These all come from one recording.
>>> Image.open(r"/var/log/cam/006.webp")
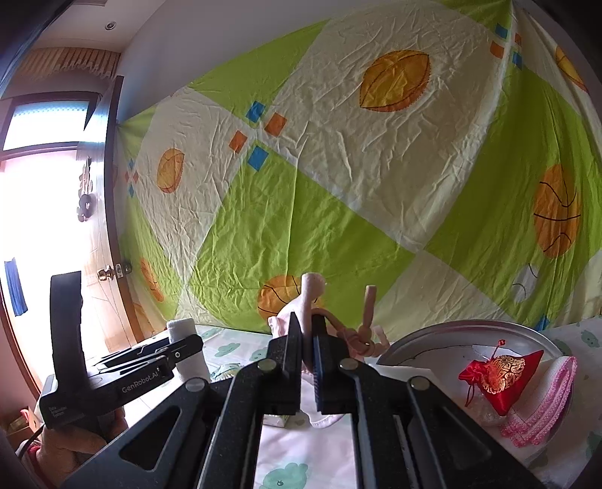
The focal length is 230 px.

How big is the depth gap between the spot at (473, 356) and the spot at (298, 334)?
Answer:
Depth difference is 0.171 metres.
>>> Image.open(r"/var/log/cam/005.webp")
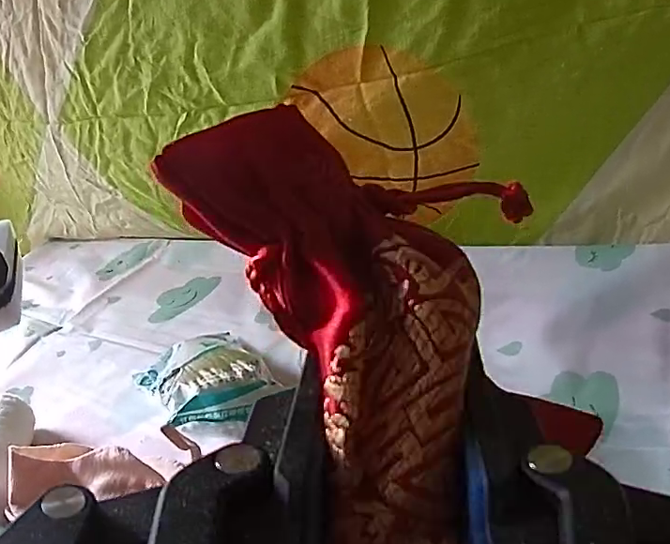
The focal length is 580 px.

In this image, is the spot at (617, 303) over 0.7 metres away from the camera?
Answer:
No
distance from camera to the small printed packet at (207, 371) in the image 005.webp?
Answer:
Estimated at 0.283 metres.
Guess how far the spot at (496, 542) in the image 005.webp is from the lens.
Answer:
About 0.070 metres.
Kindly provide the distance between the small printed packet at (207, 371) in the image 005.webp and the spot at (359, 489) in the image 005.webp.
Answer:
Just about 0.208 metres.
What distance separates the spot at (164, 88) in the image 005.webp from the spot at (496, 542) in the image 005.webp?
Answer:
roughly 0.413 metres
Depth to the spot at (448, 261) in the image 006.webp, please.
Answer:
The spot at (448, 261) in the image 006.webp sits about 0.331 metres away.
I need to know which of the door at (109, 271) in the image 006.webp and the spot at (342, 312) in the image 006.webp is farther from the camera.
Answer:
That's the door at (109, 271) in the image 006.webp.
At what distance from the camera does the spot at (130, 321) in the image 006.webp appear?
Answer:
Maybe 0.723 metres.
